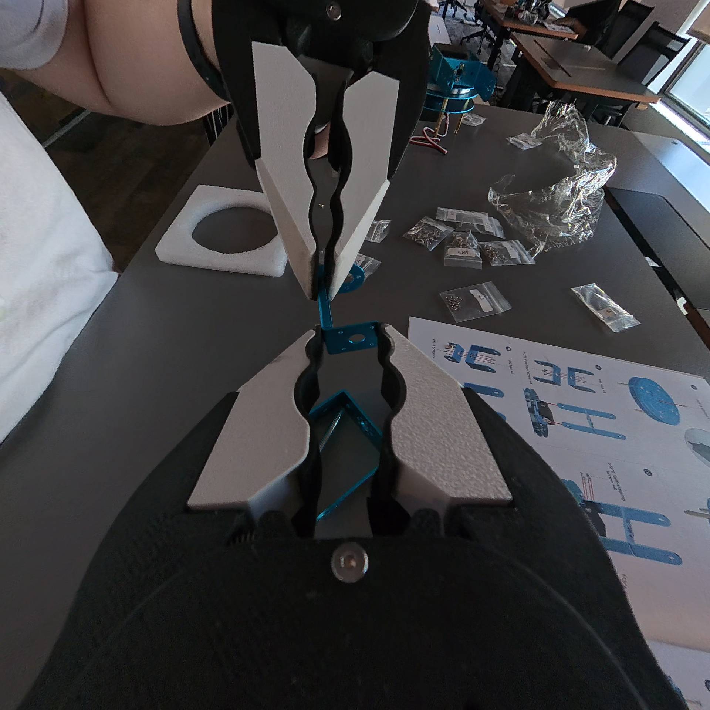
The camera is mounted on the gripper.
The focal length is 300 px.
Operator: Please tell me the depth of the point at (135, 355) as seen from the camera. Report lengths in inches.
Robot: About 9.0 in
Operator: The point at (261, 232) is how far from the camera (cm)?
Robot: About 32.2 cm
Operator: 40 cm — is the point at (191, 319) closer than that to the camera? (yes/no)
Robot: Yes
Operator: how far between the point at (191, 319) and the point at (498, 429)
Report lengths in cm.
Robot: About 25.2 cm
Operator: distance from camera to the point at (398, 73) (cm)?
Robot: About 13.2 cm
